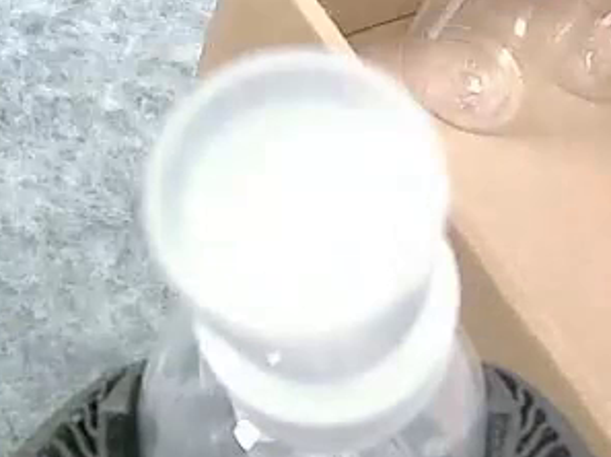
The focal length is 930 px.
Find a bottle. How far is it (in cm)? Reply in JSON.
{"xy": [293, 278], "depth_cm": 6.9}
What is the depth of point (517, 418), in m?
0.113
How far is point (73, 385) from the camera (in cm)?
18.9
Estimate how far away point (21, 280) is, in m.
0.196
